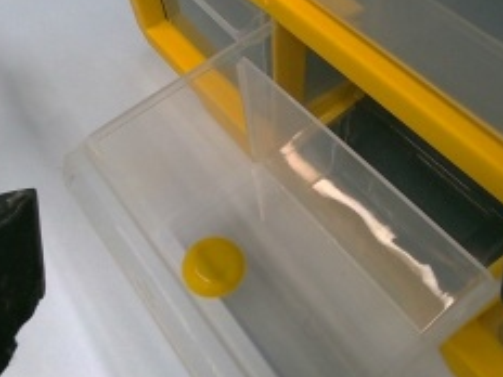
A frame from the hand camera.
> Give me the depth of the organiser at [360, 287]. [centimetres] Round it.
23 cm.
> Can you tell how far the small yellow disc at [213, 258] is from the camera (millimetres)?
Approximately 213 mm.
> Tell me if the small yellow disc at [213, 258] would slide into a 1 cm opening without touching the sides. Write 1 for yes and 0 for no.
0
